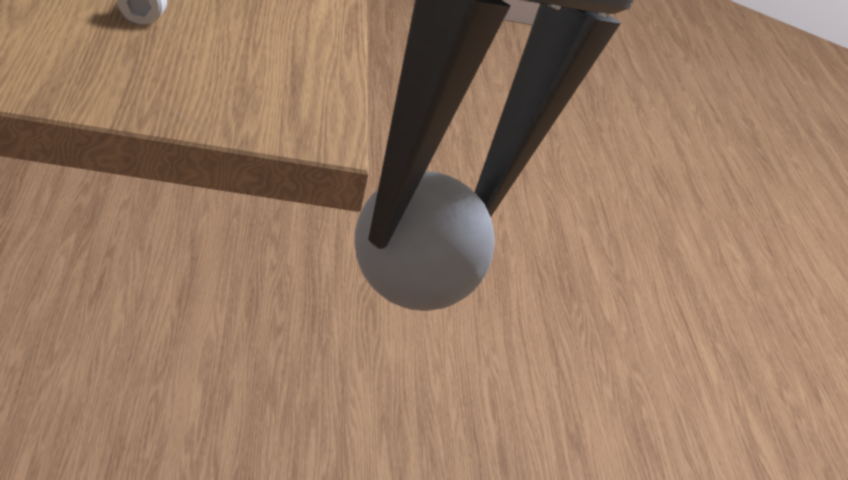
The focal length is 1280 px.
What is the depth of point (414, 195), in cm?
49.9
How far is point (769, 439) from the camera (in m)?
1.881
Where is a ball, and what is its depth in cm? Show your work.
Location: (429, 246)
Edges: (360, 266), (490, 220)
Apparent size = sqrt((490 - 360)**2 + (266 - 220)**2) = 138 px
True size ~ 5.5 cm
Distance from the camera = focal length * true size / apparent size = 1280 * 5.5 / 138 = 51.0 cm
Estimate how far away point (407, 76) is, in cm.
46.2
